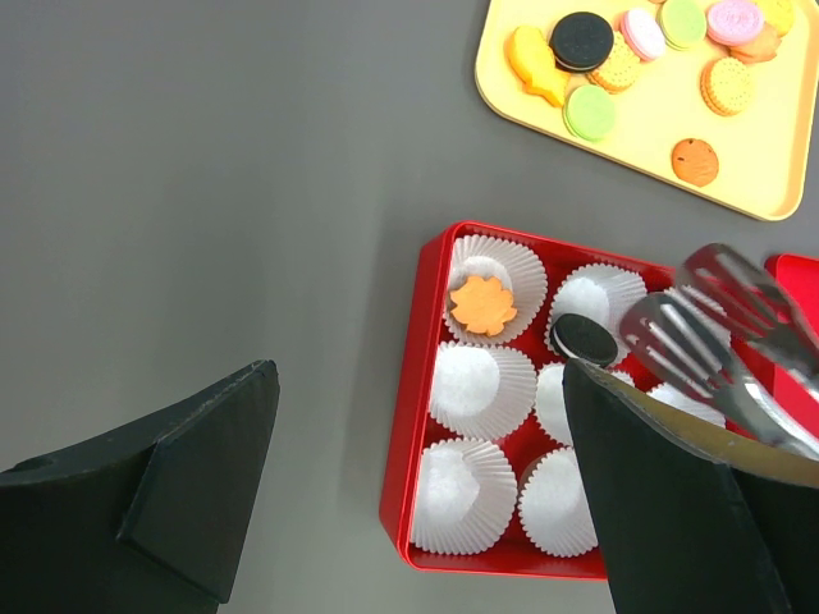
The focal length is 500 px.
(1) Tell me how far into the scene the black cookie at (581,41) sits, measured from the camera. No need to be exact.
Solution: Around 369 millimetres.
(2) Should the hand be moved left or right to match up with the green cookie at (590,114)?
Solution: Right.
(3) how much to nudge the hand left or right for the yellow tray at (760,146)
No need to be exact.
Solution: 295 millimetres right.
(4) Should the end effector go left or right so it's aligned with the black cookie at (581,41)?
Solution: Right.
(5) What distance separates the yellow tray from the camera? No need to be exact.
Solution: Around 429 millimetres.
